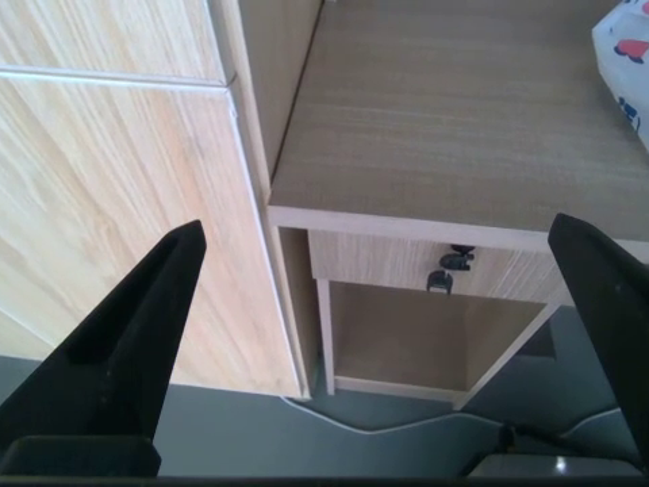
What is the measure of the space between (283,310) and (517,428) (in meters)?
0.659

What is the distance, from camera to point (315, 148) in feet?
1.378

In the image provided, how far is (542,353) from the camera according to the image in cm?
102.9

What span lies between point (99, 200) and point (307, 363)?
0.520 meters

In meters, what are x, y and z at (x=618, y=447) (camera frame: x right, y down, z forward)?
(0.615, 0.426, 0.910)

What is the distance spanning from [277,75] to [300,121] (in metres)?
0.061

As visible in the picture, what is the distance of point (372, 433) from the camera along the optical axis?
0.938 metres

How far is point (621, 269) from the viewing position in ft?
0.328

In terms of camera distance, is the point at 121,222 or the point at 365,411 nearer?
the point at 121,222

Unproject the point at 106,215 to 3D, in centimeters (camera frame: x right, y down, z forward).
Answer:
(-21.3, -2.6, 43.9)

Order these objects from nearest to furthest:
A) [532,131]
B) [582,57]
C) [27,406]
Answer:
[27,406] < [532,131] < [582,57]

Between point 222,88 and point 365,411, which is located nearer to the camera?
point 222,88

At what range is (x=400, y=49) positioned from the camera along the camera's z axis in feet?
1.667

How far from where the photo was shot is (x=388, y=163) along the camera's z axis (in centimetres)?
40.9

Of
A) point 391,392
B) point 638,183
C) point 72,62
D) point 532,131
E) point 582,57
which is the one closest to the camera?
point 72,62

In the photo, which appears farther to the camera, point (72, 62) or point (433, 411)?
point (433, 411)

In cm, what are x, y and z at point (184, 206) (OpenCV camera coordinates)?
(-12.7, -3.3, 40.9)

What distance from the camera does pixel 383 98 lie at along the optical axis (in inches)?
18.06

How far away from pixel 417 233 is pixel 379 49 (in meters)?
0.245

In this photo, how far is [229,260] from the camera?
485 mm

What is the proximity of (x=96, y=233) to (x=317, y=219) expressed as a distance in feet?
0.802

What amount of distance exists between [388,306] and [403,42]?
0.602 m

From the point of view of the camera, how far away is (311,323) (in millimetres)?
753
